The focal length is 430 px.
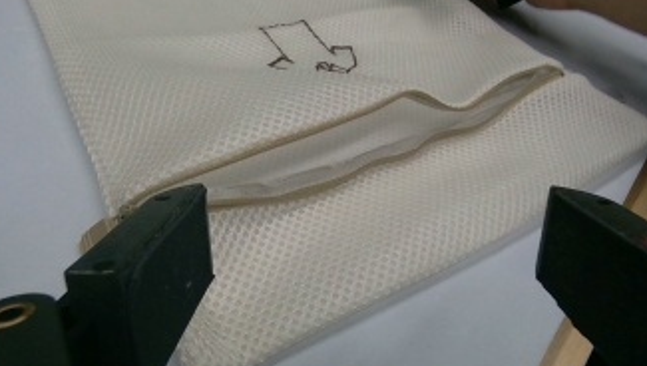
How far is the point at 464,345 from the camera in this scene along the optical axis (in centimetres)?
17.0

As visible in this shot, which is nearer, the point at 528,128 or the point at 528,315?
the point at 528,315

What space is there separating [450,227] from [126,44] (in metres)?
0.217

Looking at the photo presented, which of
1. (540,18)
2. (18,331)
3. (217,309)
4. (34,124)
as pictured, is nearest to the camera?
(18,331)

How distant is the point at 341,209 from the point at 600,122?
0.187 metres

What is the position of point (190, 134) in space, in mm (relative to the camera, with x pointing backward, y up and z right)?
(-207, 23, -63)

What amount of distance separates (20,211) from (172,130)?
72mm

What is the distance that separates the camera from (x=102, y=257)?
6.9cm

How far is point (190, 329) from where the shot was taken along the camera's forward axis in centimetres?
15.7

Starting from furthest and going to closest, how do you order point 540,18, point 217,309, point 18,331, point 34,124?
point 540,18, point 34,124, point 217,309, point 18,331

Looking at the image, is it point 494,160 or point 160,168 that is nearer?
point 160,168

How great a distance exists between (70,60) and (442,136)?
21.4 cm

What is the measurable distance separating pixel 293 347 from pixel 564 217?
0.355 feet

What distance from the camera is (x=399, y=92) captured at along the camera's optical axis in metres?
0.230

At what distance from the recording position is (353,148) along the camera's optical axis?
0.225 metres

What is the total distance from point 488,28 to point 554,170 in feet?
0.479

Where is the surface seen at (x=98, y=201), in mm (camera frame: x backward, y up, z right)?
(-189, -8, -97)

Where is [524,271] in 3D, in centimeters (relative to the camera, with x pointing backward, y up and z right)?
(-19.8, -4.1, 9.4)

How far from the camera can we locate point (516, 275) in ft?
0.643

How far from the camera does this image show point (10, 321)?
64mm

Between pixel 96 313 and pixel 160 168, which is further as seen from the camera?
pixel 160 168

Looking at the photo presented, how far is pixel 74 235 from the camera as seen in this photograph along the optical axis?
177 mm

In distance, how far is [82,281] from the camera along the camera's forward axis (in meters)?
0.065
